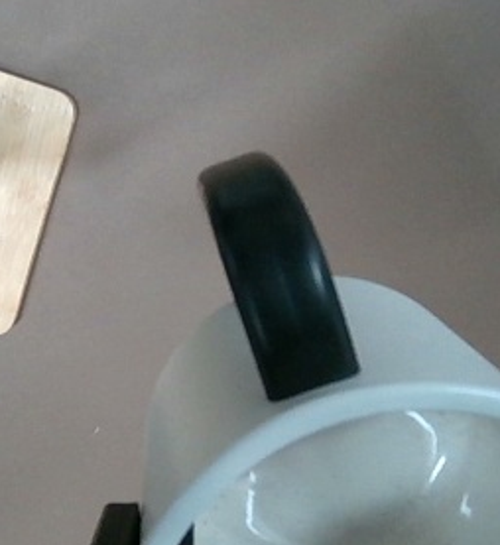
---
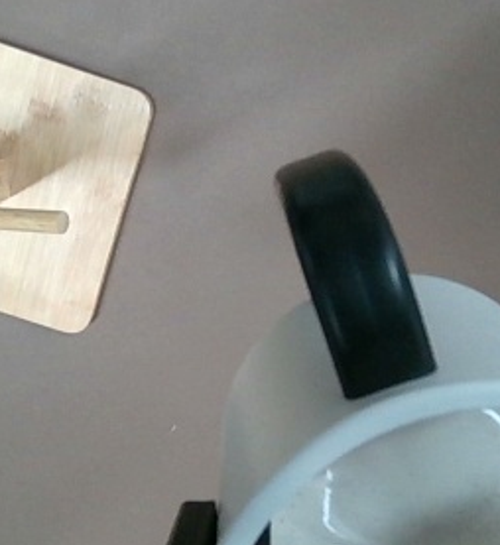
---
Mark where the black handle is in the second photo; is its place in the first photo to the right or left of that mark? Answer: Left
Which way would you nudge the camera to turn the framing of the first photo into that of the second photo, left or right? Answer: Left
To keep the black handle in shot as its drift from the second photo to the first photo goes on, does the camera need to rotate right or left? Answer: Left
